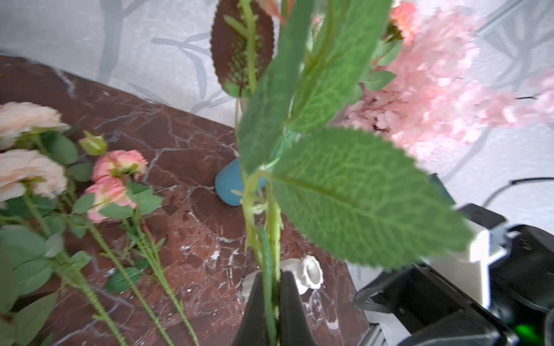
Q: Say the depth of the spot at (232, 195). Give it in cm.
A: 47.1
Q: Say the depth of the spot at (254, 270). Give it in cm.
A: 47.2
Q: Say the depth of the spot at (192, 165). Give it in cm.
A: 48.1
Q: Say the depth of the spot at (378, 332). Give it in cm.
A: 72.2
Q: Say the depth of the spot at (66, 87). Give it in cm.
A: 36.4
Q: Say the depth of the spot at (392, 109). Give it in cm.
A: 53.7
